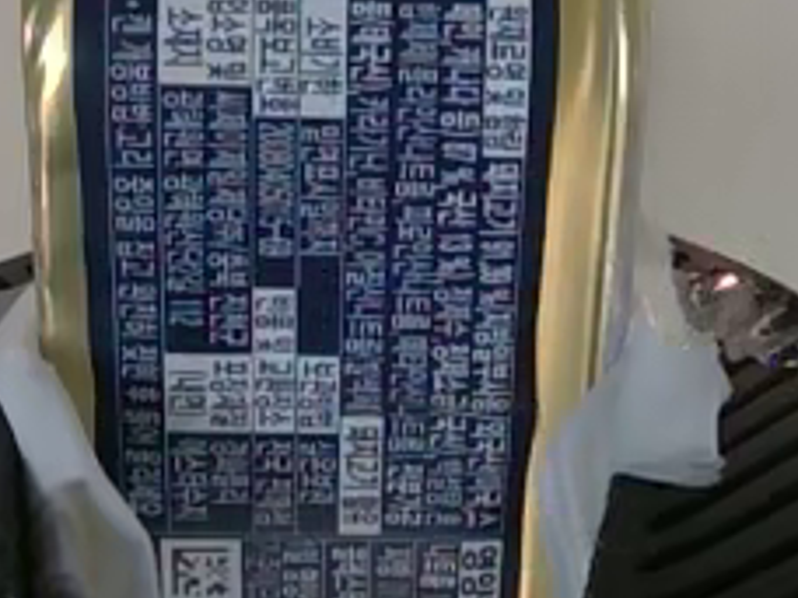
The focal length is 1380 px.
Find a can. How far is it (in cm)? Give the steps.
Position in the image: (330, 99)
Edges: (42, 343), (616, 334)
Size in the image = √((616 − 42)² + (343 − 334)²) = 574 px
Actual size ≈ 4.3 cm
Distance = focal length × actual size / size in the image = 1380 × 4.3 / 574 = 10.3 cm
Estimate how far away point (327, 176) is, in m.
0.100
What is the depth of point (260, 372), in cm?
10.5
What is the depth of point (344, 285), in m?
0.103
